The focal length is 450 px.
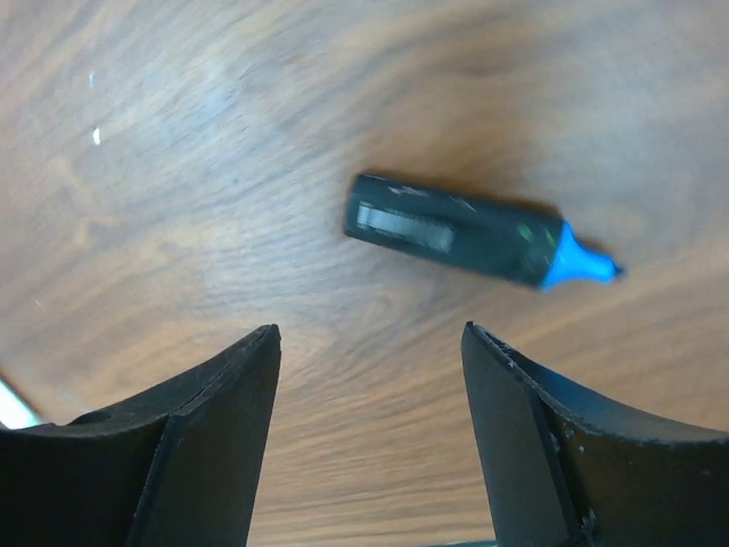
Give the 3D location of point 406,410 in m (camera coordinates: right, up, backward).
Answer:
(0.016, -0.064, -0.219)

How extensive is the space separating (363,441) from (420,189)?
0.474 ft

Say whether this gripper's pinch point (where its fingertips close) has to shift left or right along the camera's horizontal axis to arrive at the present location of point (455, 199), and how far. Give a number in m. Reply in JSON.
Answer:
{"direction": "right", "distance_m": 0.029}

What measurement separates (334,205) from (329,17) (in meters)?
0.062

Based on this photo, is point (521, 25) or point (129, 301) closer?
point (521, 25)

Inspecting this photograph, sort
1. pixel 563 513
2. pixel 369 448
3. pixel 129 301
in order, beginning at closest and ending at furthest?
pixel 563 513
pixel 129 301
pixel 369 448

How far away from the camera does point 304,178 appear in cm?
16.7

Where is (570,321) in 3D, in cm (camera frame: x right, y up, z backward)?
(7.8, -1.6, -17.8)

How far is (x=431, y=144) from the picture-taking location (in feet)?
0.500

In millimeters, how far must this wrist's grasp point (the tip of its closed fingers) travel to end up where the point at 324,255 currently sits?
47

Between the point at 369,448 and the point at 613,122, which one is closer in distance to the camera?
the point at 613,122

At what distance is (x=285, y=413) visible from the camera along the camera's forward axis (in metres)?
0.236

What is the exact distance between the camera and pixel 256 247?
186 millimetres

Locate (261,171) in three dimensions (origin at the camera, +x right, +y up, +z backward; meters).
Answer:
(-0.042, 0.041, -0.169)

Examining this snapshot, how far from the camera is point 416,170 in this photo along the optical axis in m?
0.158

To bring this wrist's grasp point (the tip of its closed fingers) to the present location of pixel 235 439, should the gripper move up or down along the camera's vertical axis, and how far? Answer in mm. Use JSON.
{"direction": "down", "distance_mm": 19}

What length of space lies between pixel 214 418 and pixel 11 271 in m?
0.199

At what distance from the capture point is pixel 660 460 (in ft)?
0.155

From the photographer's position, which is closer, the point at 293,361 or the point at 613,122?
the point at 613,122

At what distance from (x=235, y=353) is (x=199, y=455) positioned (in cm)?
3.4

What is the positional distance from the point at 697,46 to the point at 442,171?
80mm

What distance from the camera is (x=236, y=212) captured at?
179mm

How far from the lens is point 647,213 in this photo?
0.151 m

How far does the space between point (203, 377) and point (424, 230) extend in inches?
3.45

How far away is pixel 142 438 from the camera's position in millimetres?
63

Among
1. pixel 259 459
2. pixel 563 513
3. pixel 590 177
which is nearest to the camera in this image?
pixel 563 513

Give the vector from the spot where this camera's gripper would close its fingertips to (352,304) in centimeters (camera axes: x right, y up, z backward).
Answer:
(-0.8, 0.7, -4.3)
